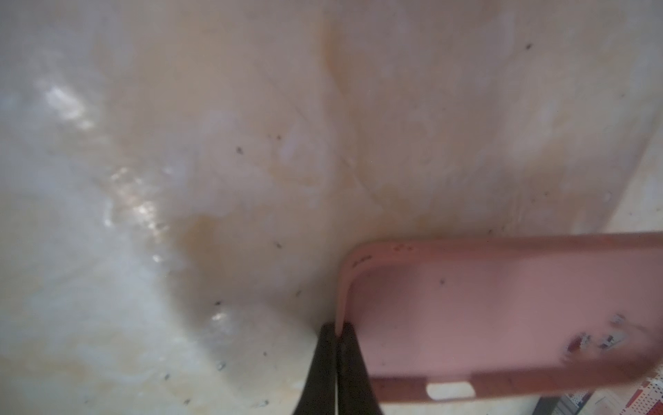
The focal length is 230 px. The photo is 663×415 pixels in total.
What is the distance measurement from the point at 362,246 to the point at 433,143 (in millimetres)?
40

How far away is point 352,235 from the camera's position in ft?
0.263

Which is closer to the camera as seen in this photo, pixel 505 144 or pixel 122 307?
pixel 122 307

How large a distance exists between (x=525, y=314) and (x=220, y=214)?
0.135 m

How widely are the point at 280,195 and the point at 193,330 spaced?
0.050 metres

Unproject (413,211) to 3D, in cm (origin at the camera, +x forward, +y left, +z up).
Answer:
(8.5, -2.8, -0.2)

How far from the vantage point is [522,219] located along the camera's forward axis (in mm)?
108

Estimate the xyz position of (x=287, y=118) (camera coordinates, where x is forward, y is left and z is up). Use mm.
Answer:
(59, 12, 21)

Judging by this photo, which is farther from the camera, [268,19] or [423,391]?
[423,391]

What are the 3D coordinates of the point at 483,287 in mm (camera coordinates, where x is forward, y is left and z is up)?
(97, -62, -32)

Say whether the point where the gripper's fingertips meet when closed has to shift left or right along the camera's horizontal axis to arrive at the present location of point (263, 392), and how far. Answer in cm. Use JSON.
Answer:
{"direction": "left", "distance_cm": 3.0}

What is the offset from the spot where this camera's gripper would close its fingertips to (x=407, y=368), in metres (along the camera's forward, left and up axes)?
(0.016, -0.035, -0.021)

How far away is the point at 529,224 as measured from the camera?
0.366ft

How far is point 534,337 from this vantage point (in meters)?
0.115

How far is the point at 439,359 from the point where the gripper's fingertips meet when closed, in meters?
0.056

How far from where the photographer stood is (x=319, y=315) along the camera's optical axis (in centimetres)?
9.0

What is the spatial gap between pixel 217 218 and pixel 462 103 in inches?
3.17

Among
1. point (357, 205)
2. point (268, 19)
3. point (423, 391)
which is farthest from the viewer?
point (423, 391)

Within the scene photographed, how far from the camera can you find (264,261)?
73mm

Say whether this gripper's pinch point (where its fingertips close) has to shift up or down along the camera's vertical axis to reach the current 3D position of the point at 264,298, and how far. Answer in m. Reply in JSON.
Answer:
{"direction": "up", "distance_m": 0.022}

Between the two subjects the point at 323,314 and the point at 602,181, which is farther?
the point at 602,181

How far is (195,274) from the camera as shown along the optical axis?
67 millimetres

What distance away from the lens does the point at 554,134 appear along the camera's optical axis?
9.3cm

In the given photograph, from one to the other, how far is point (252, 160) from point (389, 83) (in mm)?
42

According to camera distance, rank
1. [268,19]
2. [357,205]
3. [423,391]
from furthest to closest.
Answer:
[423,391], [357,205], [268,19]

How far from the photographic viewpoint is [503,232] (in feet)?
0.353

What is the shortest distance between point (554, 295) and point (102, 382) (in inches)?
6.89
